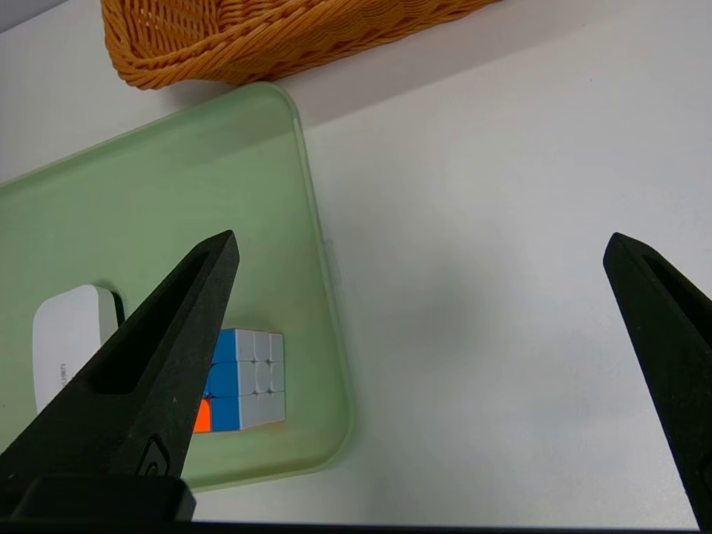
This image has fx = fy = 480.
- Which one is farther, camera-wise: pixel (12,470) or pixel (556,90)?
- pixel (556,90)
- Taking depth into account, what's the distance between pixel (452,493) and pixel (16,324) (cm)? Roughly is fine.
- about 36 cm
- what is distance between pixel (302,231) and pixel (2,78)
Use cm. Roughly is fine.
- about 35 cm
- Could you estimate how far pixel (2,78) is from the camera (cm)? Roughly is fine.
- about 46 cm
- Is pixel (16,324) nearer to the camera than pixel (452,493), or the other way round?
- pixel (452,493)
